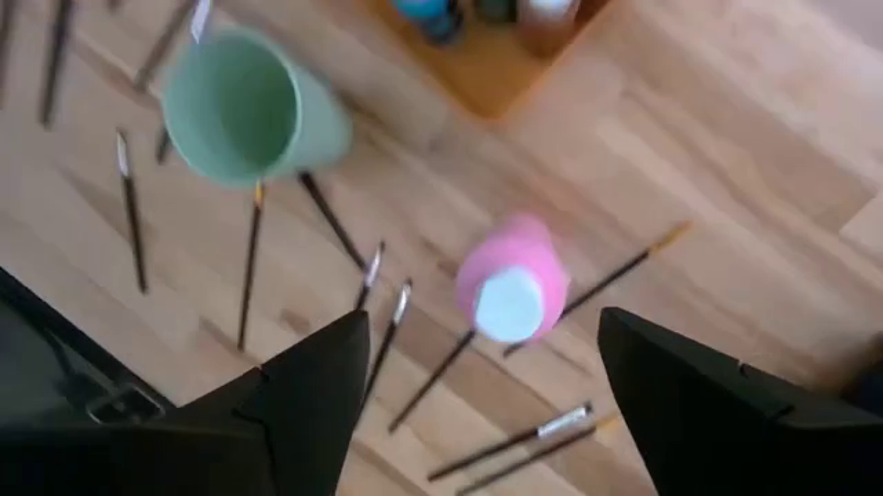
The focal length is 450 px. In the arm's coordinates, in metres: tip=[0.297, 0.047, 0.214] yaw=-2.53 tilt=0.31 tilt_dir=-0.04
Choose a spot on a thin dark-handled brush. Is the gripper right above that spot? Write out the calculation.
Thin dark-handled brush: pixel (258, 197)
Where the gripper would land: (522, 265)
Error right in the image ≈ -0.222 m
Error up in the image ≈ 0.014 m
Image right, in the arm's axes = (cos(yaw), sin(yaw)) = (cos(-2.53), sin(-2.53)) = (-0.819, -0.574)
Image up, in the arm's axes = (-sin(yaw), cos(yaw)) = (0.574, -0.819)
Move = error right * image right + error up * image up = -0.222 * (-0.819, -0.574) + 0.014 * (0.574, -0.819) = (0.190, 0.116) m
Goal = tip + move = (0.297, 0.047) + (0.190, 0.116) = (0.487, 0.163) m
Length of the move = sqrt(0.190^2 + 0.116^2) = 0.223 m
Lined up (within 0.02 m)? 0.223 >= 0.02, so no
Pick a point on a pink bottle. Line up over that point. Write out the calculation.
Pink bottle: pixel (513, 280)
Where the gripper would land: (522, 265)
Error right in the image ≈ -0.001 m
Error up in the image ≈ -0.004 m
Image right, in the arm's axes = (cos(yaw), sin(yaw)) = (cos(-2.53), sin(-2.53)) = (-0.819, -0.574)
Image up, in the arm's axes = (-sin(yaw), cos(yaw)) = (0.574, -0.819)
Move = error right * image right + error up * image up = -0.001 * (-0.819, -0.574) + (-0.004) * (0.574, -0.819) = (-0.001, 0.004) m
Goal = tip + move = (0.297, 0.047) + (-0.001, 0.004) = (0.296, 0.051) m
Length of the move = sqrt((-0.001)^2 + 0.004^2) = 0.004 m
Lined up before the move (within 0.02 m)? 0.004 < 0.02, so yes
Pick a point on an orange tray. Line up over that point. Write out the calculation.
Orange tray: pixel (486, 69)
Where the gripper would land: (522, 265)
Error right in the image ≈ -0.042 m
Error up in the image ≈ 0.106 m
Image right, in the arm's axes = (cos(yaw), sin(yaw)) = (cos(-2.53), sin(-2.53)) = (-0.819, -0.574)
Image up, in the arm's axes = (-sin(yaw), cos(yaw)) = (0.574, -0.819)
Move = error right * image right + error up * image up = -0.042 * (-0.819, -0.574) + 0.106 * (0.574, -0.819) = (0.095, -0.063) m
Goal = tip + move = (0.297, 0.047) + (0.095, -0.063) = (0.392, -0.016) m
Length of the move = sqrt(0.095^2 + (-0.063)^2) = 0.114 m
Lined up before the move (within 0.02 m)? 0.114 >= 0.02, so no
